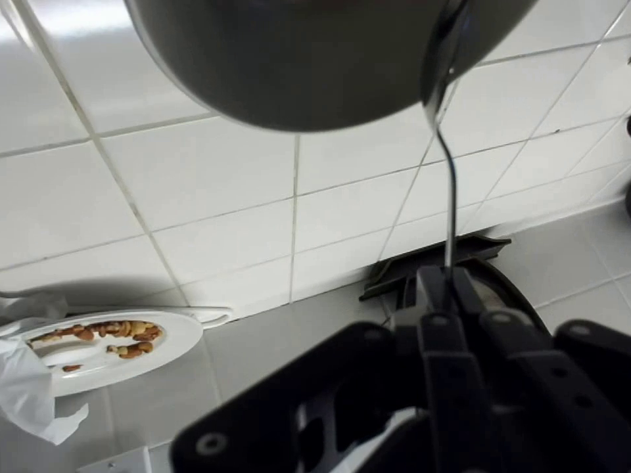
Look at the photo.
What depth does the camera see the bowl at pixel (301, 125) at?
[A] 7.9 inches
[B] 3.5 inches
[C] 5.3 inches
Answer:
[A] 7.9 inches
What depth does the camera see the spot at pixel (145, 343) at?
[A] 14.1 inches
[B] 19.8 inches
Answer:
[B] 19.8 inches
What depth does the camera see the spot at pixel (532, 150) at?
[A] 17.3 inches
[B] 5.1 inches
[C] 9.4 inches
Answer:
[A] 17.3 inches
